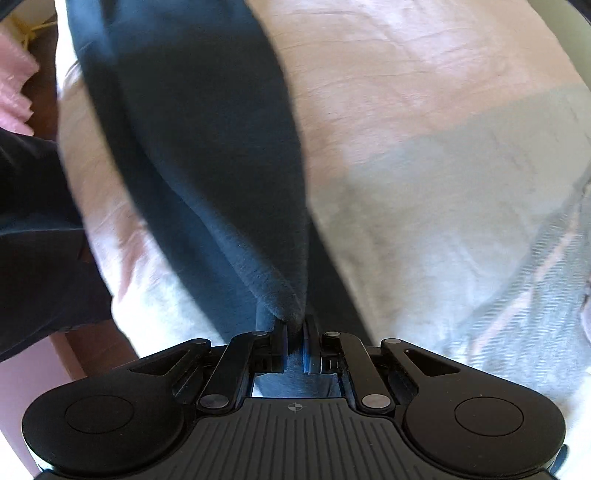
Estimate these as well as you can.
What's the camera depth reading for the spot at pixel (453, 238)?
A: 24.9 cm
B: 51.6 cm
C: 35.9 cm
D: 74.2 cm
A: 24.9 cm
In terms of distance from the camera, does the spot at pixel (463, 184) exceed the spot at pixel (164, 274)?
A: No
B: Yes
B: Yes
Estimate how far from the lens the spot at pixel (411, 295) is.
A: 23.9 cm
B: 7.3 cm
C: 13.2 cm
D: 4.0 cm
A: 23.9 cm
